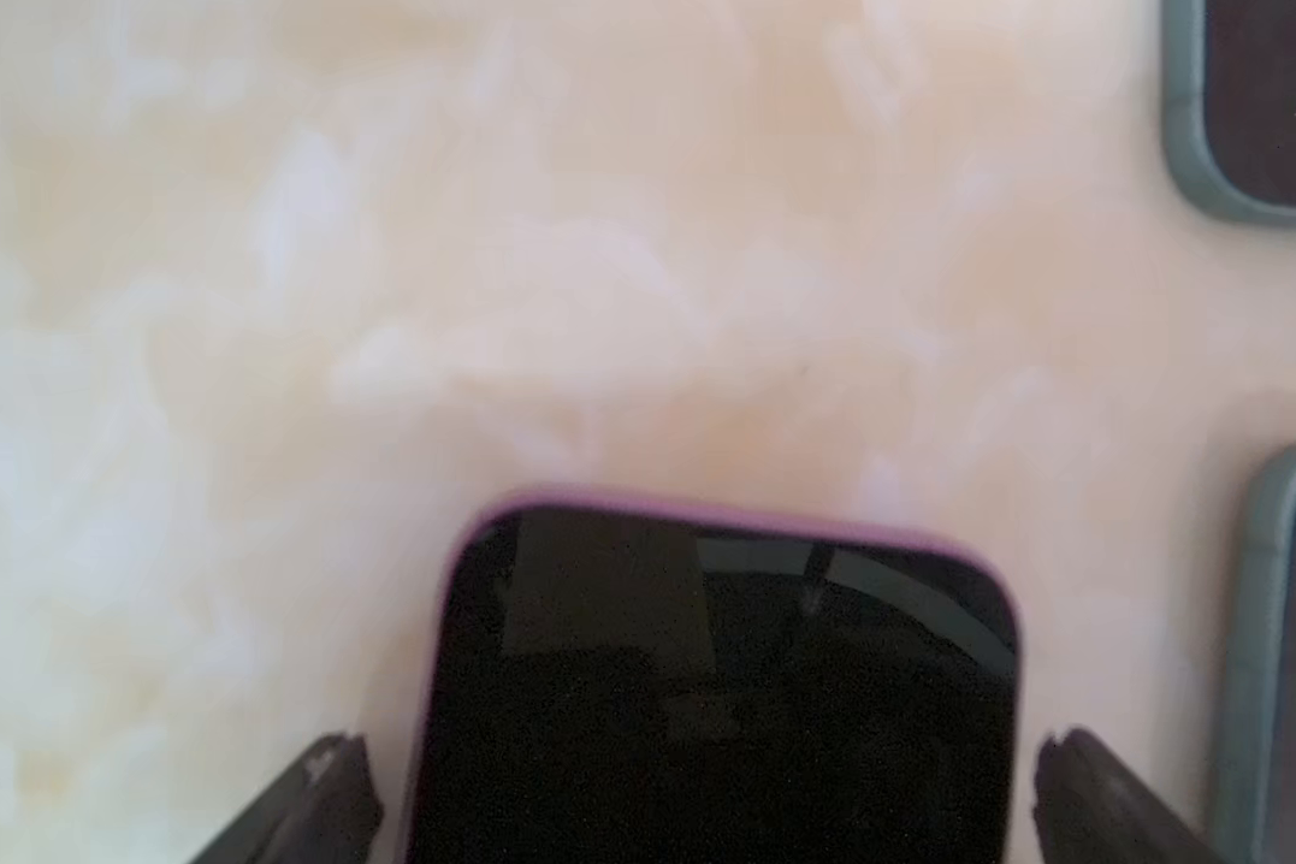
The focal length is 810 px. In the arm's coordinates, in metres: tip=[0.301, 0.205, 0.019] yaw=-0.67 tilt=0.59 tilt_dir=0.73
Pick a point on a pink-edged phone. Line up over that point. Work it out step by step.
Pink-edged phone: at (700, 783)
Going straight down, the gripper lands at: (690, 782)
Offset right in the image ≈ 0.001 m
Offset up in the image ≈ 0.000 m
Image right, in the arm's axes = (cos(yaw), sin(yaw)) = (cos(-0.67), sin(-0.67)) = (0.784, -0.621)
Image up, in the arm's axes = (-sin(yaw), cos(yaw)) = (0.621, 0.784)
Move = offset right · image right + offset up · image up = 0.001 · (0.784, -0.621) + 0.000 · (0.621, 0.784) = (0.001, -0.001) m
Goal = tip + move = (0.301, 0.205) + (0.001, -0.001) = (0.302, 0.204) m
Length of the move = √(0.001² + (-0.001)²) = 0.001 m
Lined up already (within 0.02 m)? 0.001 < 0.02, so yes
